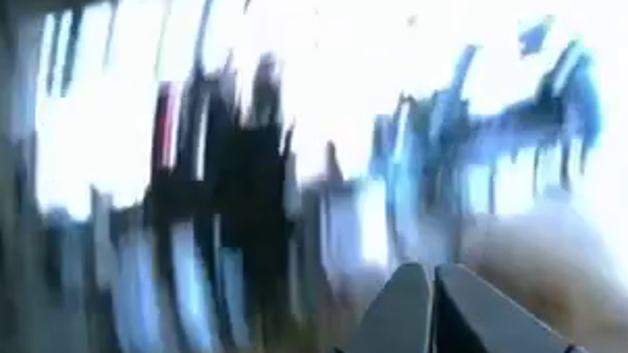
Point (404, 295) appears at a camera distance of 9 centimeters.
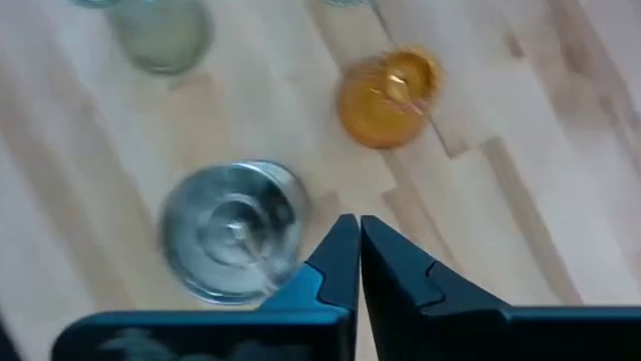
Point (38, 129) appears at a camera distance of 28 centimeters.
